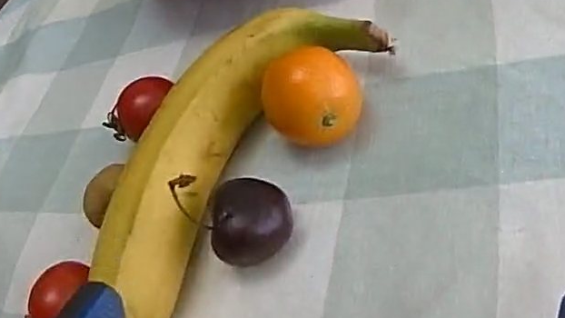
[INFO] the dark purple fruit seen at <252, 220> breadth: 3 centimeters
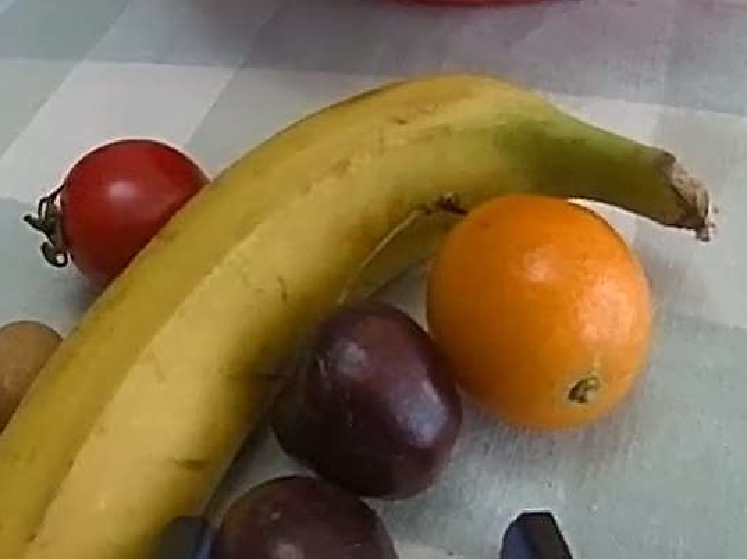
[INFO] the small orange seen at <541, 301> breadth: 3 centimeters
